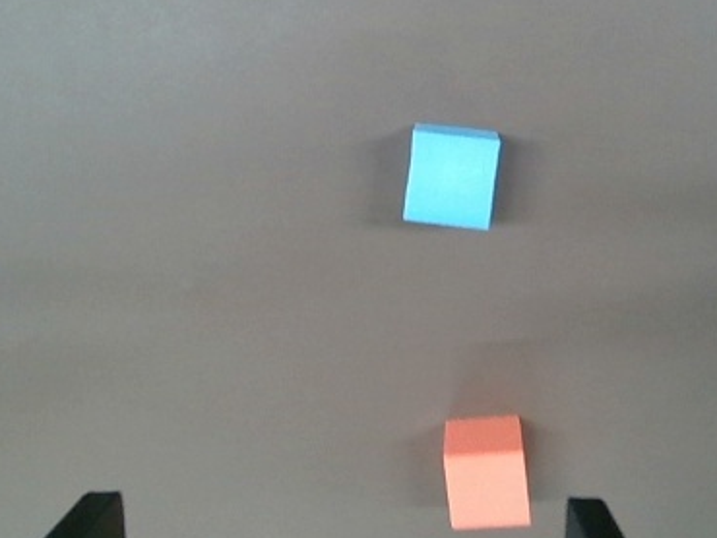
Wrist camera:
Depth reading at point (105, 188) (centimetres)? No need to be exact.

60 centimeters

Measured from the camera, is point (586, 140) farther than point (196, 389)?

no

Can you estimate how far point (76, 16) is from point (685, 177) (centimetres)? No need to be exact.

46 centimeters

does point (76, 16) sit further than 30 centimeters away from the lens

yes

